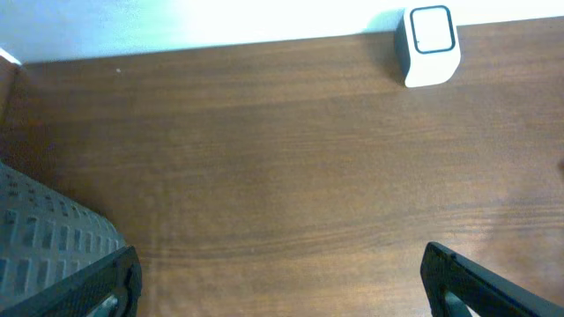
Given the gripper's current pointing direction, how far ahead of the fingertips is the grey gridded bin at (57, 237)? A rough figure will do. Answer in a sentence.

The grey gridded bin at (57, 237) lies ahead of the gripper tips, along the gripper axis, by 15 centimetres.

Which way is the grey gridded bin at (57, 237) from the fingertips, left or right, and how far? A rough figure will do. Answer in a sentence.

Measured left/right from the fingertips, the grey gridded bin at (57, 237) sits 23 centimetres to the left.

